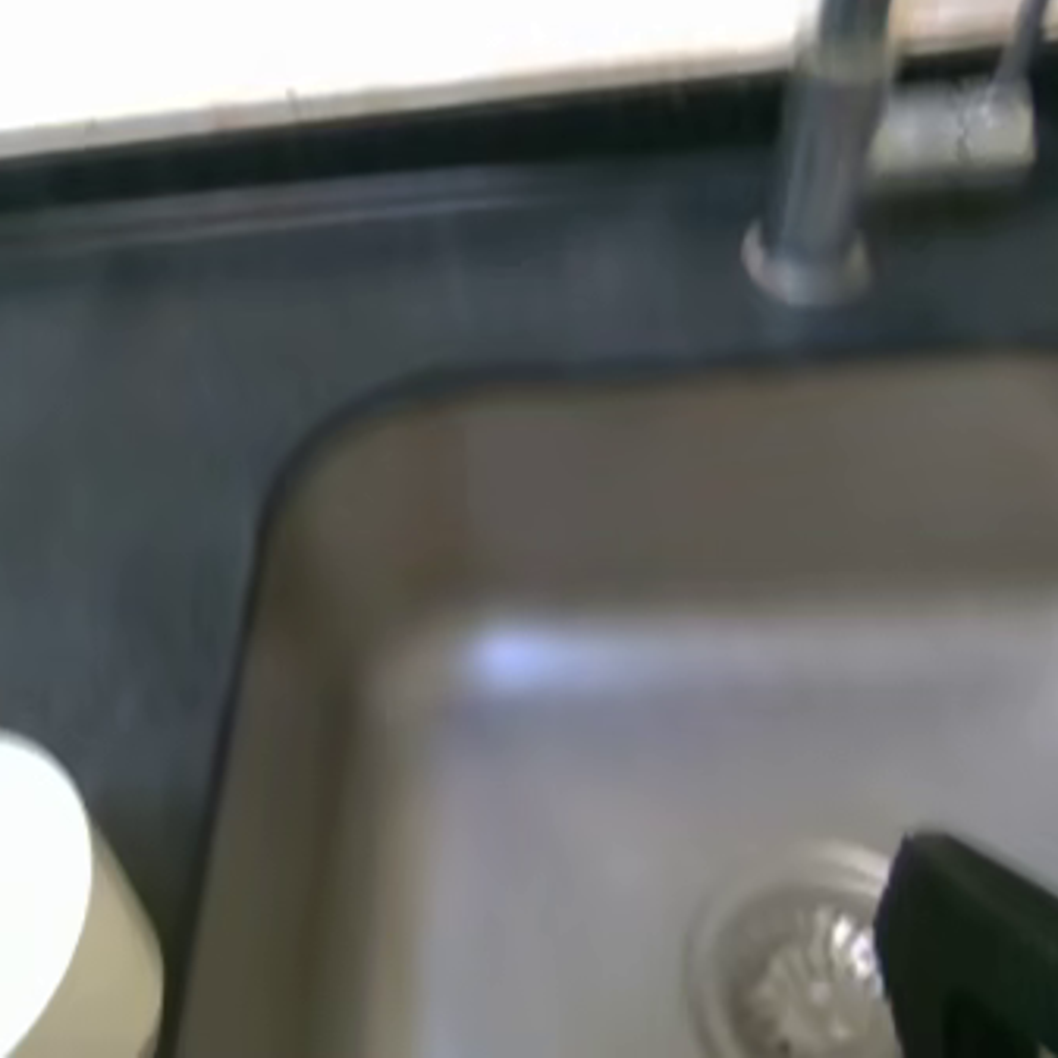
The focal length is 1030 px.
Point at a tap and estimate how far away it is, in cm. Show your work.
Location: (871, 136)
Edge pixels: (791, 76), (1033, 145)
Apparent span = sqrt((1033 - 791)^2 + (145 - 76)^2) = 252 px
Real span: about 9.0 cm
Depth = focal length * real span / apparent span = 1030 * 9.0 / 252 = 36.8 cm
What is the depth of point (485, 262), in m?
0.459
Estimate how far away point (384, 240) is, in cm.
48.1
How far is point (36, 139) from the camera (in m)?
0.496
